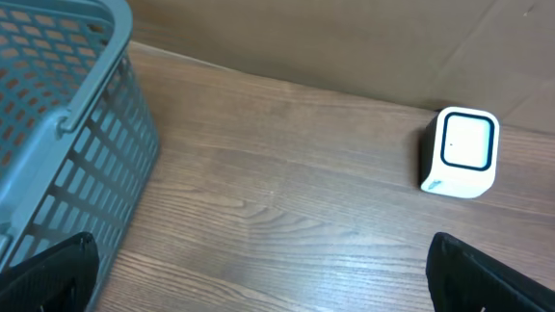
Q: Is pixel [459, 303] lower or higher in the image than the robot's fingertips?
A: Pixel [459, 303] is lower in the image.
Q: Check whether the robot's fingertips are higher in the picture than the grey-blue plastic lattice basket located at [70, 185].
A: No.
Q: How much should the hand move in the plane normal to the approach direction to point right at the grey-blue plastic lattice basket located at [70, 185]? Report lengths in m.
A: It's 0.19 meters left and 0.10 meters down in the gripper's frame.
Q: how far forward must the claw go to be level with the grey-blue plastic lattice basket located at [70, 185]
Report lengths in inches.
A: Roughly 7 inches.
